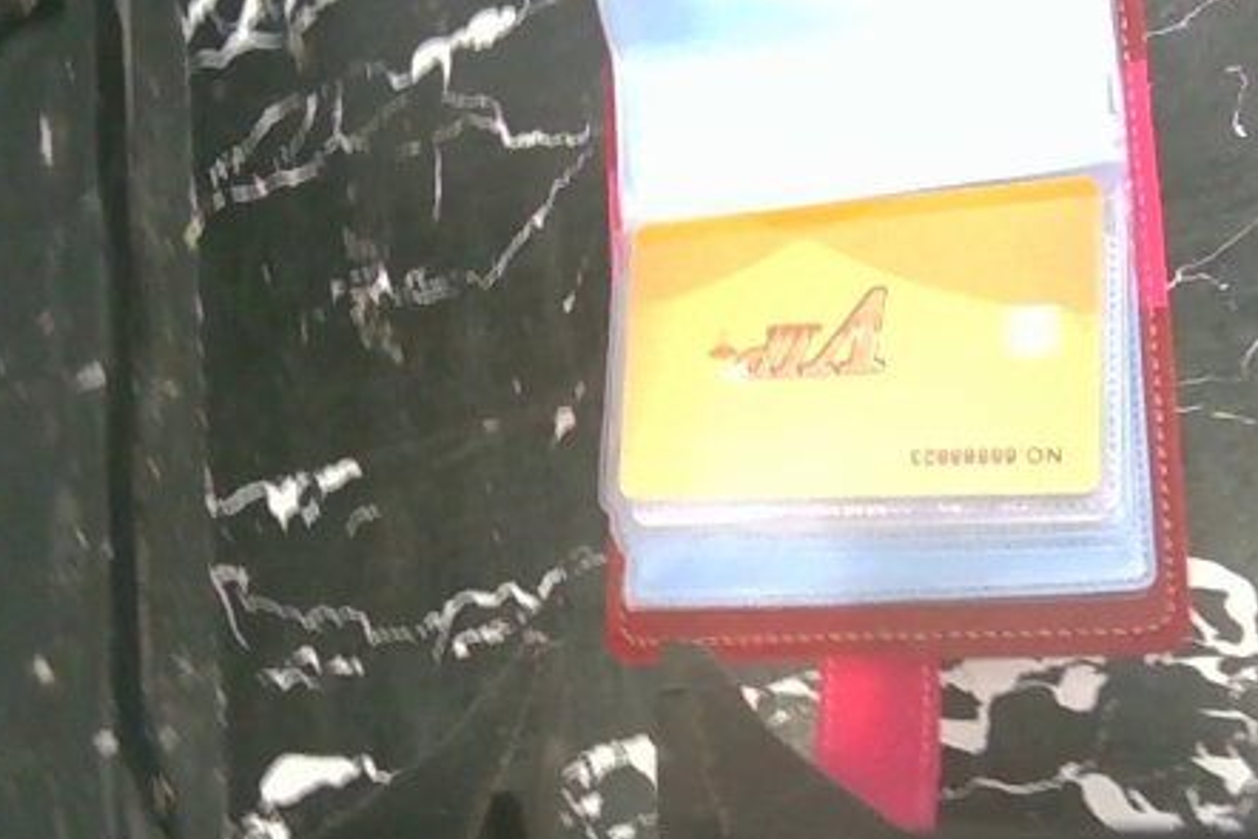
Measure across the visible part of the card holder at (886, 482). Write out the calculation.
Real size ≈ 9.9 cm
Edge pixels: (614, 249), (1158, 227)
Apparent size = √((1158 - 614)² + (249 - 227)²) = 544 px
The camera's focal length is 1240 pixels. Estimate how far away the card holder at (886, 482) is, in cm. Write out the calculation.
Depth = focal length × real size / apparent size = 1240 × 9.9 / 544 = 22.6 cm
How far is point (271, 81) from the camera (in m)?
0.310
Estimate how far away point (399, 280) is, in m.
0.282
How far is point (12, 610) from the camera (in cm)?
32.3
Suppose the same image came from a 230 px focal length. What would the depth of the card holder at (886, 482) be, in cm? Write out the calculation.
Depth = focal length × real size / apparent size = 230 × 9.9 / 544 = 4.2 cm
